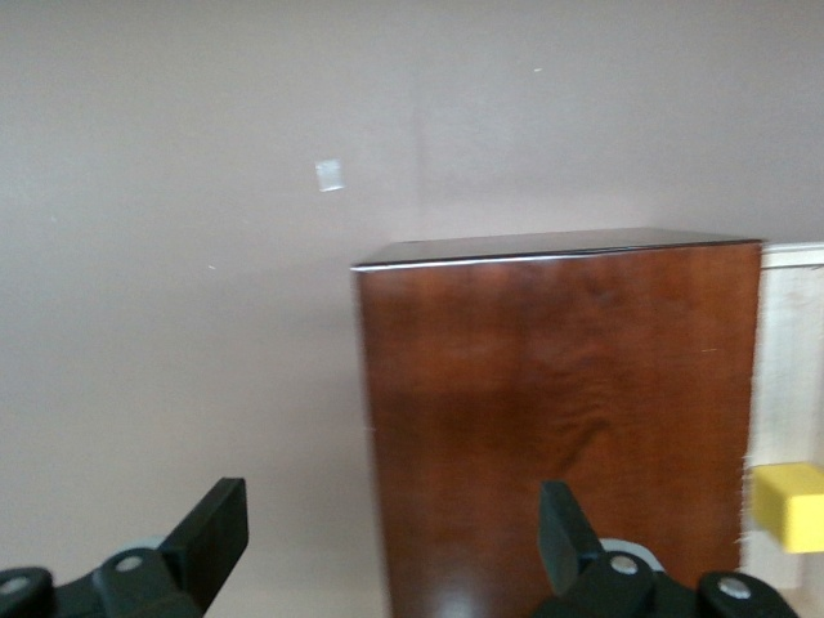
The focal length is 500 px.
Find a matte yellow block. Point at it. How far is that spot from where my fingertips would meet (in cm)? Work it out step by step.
Where the fingertips would meet: at (384, 503), depth ≈ 16.4 cm
Matte yellow block: at (788, 489), depth ≈ 38.8 cm
Ahead = object depth − fingertip depth = 38.8 − 16.4 = 22.4 cm
Right of the fingertips ≈ 30.3 cm
Down from the fingertips ≈ 7.5 cm
Distance = √(ahead² + right² + down²) = √(22.4² + 30.3² + 7.5²) = 38.4 cm
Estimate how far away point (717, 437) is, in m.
0.328
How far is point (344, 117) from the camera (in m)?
0.500
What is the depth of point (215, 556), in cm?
13.4
